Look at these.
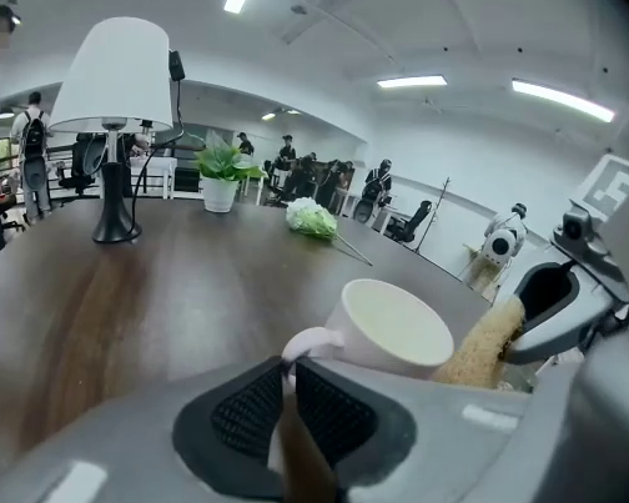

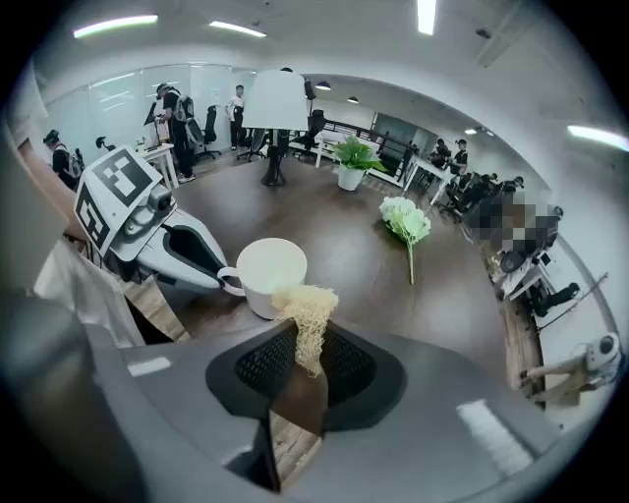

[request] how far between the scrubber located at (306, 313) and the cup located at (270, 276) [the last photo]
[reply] Roughly 0.08 m.
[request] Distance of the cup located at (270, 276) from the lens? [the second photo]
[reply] Roughly 0.16 m.
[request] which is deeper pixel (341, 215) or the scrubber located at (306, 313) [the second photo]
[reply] Pixel (341, 215).
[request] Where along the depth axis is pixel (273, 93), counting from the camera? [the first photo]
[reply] Roughly 2.86 m.
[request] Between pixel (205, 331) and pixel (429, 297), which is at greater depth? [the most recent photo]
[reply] Pixel (429, 297).
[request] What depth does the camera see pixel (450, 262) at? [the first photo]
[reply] Roughly 3.19 m.
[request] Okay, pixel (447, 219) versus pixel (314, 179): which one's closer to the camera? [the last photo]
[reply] Pixel (314, 179).
